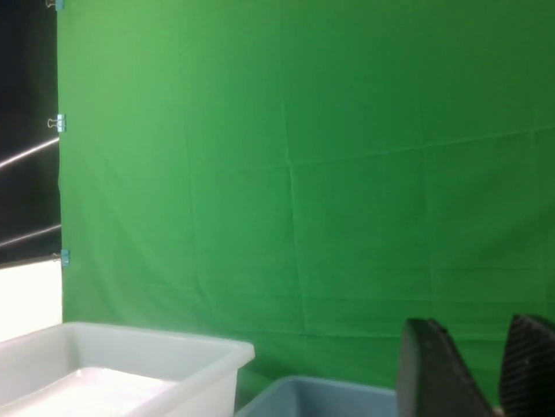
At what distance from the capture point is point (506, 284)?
0.64 meters

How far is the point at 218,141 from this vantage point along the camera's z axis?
0.84 m

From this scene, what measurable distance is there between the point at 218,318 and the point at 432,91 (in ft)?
1.55

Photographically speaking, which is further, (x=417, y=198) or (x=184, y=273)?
(x=184, y=273)

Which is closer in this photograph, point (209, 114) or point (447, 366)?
point (447, 366)

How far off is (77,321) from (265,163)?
497 mm

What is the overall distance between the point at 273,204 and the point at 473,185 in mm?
288

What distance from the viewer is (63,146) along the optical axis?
1.00 metres

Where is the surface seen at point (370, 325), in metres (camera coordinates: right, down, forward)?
(0.130, 0.163, 0.726)

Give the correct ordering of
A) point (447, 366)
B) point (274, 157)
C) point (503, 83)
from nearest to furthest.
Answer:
point (447, 366) < point (503, 83) < point (274, 157)

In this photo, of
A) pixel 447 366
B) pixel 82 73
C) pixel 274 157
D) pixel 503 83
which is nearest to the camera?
pixel 447 366

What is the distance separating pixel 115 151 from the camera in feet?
3.09

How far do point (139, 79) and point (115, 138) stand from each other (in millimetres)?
114

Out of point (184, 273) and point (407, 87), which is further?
point (184, 273)

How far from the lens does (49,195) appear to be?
110.2cm

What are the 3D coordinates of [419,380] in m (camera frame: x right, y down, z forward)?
(0.024, 0.029, 0.089)

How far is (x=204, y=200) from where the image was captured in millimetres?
852

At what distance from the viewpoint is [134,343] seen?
0.86m

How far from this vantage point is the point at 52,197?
1088mm

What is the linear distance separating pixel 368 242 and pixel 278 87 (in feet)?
0.87

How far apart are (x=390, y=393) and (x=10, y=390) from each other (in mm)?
585

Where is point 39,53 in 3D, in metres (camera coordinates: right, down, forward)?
(-0.497, -0.323, 1.110)

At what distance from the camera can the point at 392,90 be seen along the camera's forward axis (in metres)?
0.70
